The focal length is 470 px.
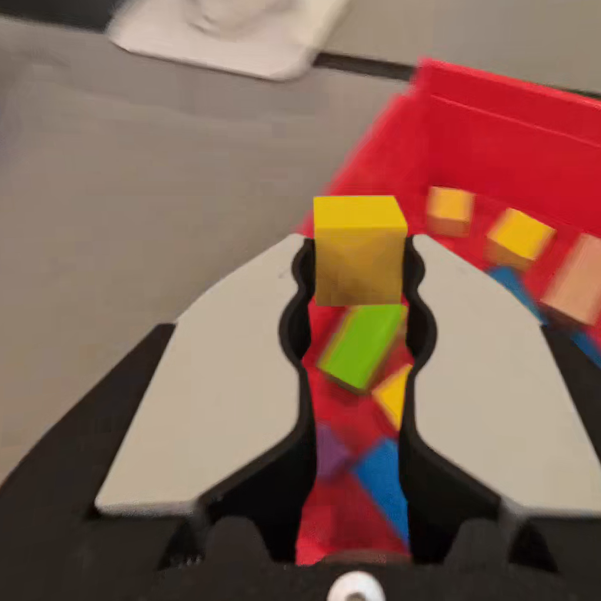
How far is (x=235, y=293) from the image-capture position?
10.4cm

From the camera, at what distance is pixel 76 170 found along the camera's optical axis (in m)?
0.455

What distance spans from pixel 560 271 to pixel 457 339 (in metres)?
0.277

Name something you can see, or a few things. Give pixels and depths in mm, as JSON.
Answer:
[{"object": "table", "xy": [103, 201], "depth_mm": 434}, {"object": "stand", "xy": [225, 24], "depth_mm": 491}, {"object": "yellow cube", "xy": [359, 250], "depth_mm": 128}]

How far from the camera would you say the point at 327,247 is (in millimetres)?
128

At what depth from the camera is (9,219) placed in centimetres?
44.7

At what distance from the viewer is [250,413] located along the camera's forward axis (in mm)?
77

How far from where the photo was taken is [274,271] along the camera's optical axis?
0.359 feet

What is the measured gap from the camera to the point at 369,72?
43.6 cm

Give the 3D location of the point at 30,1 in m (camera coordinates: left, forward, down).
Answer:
(0.313, 0.590, -0.355)

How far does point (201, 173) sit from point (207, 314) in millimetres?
352

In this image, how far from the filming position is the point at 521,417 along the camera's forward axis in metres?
0.072

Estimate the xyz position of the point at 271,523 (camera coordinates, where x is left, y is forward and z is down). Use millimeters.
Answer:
(4, 77, 34)
